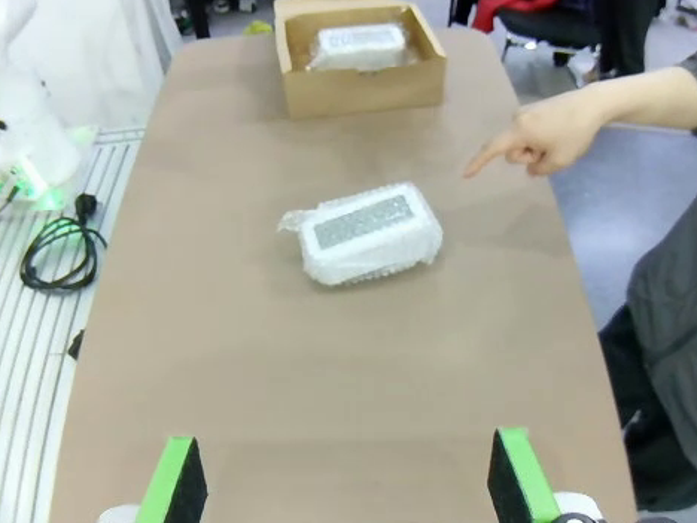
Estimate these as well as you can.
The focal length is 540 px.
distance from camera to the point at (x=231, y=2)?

about 2.77 m

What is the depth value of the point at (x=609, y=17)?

about 2.08 m

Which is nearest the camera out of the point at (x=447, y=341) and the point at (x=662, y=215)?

the point at (x=447, y=341)

